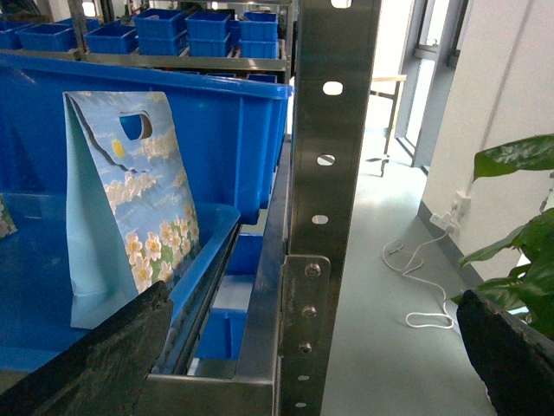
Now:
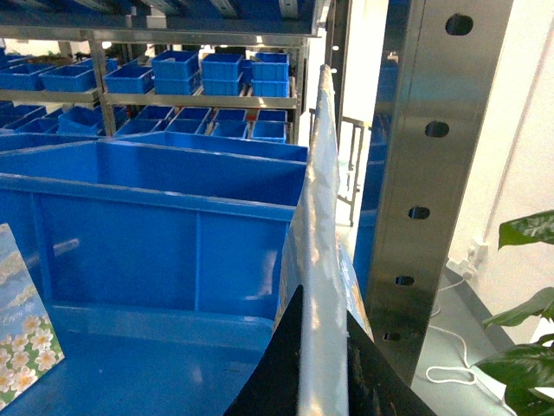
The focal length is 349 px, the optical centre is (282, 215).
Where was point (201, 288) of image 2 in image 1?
hidden
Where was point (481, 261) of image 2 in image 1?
[464, 214]
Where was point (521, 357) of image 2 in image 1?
[492, 288]
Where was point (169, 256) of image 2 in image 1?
hidden
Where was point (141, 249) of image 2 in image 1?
hidden
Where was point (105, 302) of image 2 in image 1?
[62, 191]
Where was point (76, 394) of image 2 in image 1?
[26, 254]
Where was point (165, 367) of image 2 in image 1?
hidden
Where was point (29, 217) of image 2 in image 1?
out of view
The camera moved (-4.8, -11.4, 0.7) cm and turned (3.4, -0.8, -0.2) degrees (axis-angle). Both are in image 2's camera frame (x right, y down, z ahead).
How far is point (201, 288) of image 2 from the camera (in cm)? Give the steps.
In image 1: hidden, so can't triangulate
Depth ~ 41.4 cm
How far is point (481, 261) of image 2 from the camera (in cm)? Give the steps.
In image 1: (464, 214)
Lens distortion: small
With the camera's turn undone = (464, 214) rotated by (-3.4, 0.8, 0.2) degrees = (471, 235)
Shift in y = 235 - 261 = -26 px
Pixels from centre = 235 - 215 = 20 px
Depth = (focal length * move down - pixels from centre * move ahead) / shift = (349 * (-11.4) - 20 * 0.7) / (-26) = (-3978.6 - 14) / (-26) = -3992.6 / (-26) = 153.6 cm
